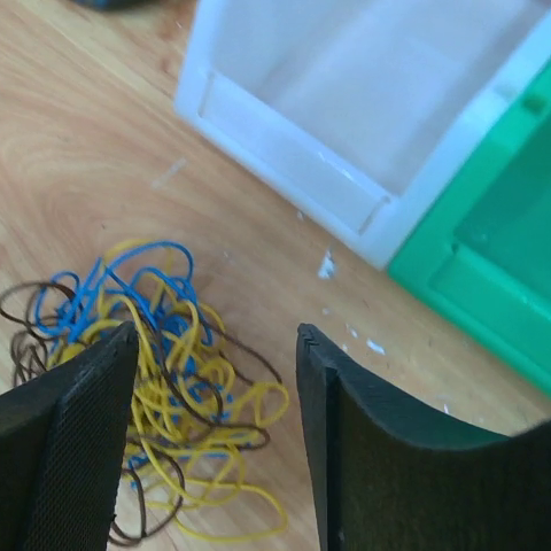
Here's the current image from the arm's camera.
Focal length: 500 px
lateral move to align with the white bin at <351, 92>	6.3 cm to the right
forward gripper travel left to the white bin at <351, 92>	14.9 cm
